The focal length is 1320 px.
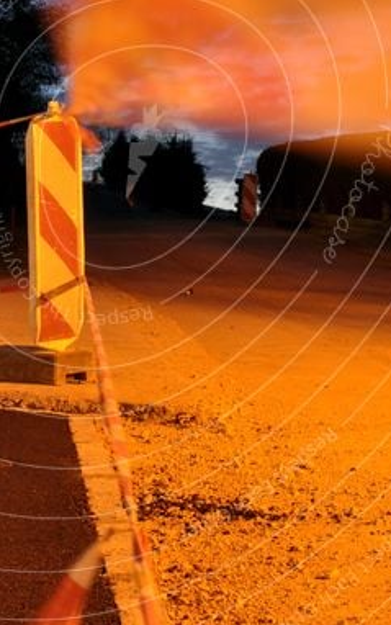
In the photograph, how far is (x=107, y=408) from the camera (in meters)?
8.44

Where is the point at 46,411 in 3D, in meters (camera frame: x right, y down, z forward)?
(-0.94, 0.62, 8.36)

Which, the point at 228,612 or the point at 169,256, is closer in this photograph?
the point at 228,612

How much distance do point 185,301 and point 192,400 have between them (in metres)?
6.44

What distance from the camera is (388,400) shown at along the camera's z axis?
9.02 metres

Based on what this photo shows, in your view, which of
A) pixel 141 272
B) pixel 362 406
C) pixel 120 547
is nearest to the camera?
pixel 120 547

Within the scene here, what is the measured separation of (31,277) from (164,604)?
15.1 feet

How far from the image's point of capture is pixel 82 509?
602 centimetres

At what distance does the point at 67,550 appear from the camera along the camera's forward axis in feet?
17.8

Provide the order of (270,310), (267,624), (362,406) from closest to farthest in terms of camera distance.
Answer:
(267,624) → (362,406) → (270,310)

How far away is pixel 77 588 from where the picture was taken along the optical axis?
4.93m

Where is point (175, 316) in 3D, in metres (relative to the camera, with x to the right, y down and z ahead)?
(-0.21, 0.04, 13.85)

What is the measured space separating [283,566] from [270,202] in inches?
1276

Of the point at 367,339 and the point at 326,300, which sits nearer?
the point at 367,339

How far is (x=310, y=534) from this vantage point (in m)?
5.75

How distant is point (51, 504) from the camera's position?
6.11 meters

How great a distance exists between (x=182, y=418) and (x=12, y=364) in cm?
135

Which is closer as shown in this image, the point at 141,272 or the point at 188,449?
the point at 188,449

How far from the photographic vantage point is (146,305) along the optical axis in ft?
48.8

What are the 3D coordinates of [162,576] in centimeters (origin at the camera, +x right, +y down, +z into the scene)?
(-13, 100, 511)

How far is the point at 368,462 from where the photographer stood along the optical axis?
7128mm

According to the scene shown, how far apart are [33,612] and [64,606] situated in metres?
0.12

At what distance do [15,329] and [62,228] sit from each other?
3411 millimetres
